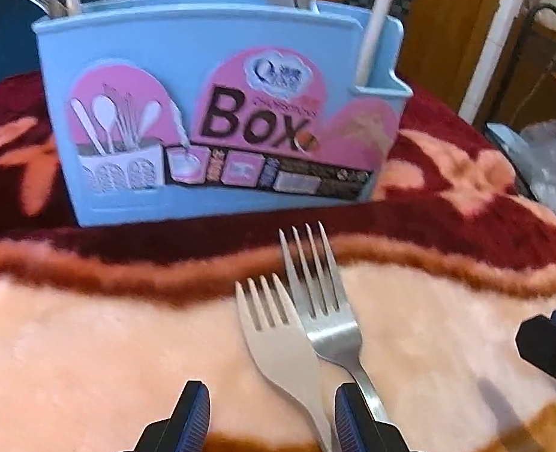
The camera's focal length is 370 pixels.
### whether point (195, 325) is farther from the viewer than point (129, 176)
nope

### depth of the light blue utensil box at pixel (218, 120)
16.7 cm

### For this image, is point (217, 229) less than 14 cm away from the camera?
nope

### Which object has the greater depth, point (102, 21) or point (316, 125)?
point (316, 125)

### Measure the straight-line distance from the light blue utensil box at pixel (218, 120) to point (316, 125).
4.9 cm

